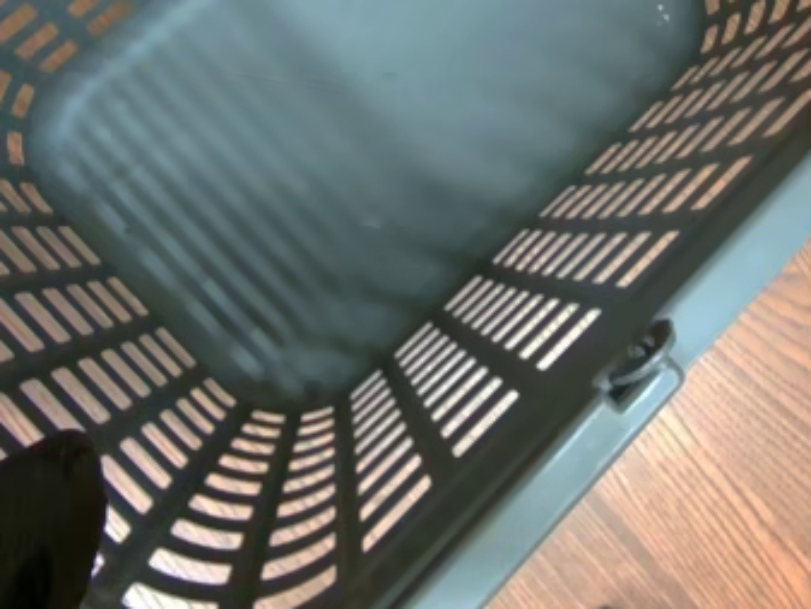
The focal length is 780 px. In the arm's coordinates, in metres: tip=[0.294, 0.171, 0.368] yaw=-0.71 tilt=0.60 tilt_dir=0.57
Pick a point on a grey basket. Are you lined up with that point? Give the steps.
Grey basket: pixel (761, 6)
Spot straight below the gripper: (373, 328)
Offset right in the picture ≈ 0.199 m
Offset up in the picture ≈ 0.176 m
Picture right, in the arm's axes = (cos(yaw), sin(yaw)) = (cos(-0.71), sin(-0.71)) = (0.758, -0.652)
Picture up, in the arm's axes = (-sin(yaw), cos(yaw)) = (0.652, 0.758)
Move = offset right × picture right + offset up × picture up = 0.199 × (0.758, -0.652) + 0.176 × (0.652, 0.758) = (0.266, 0.004) m
New position = tip + move = (0.294, 0.171) + (0.266, 0.004) = (0.560, 0.175) m
Length of the move = √(0.266² + 0.004²) = 0.266 m
Lined up (within 0.02 m)? 0.266 ≥ 0.02, so no
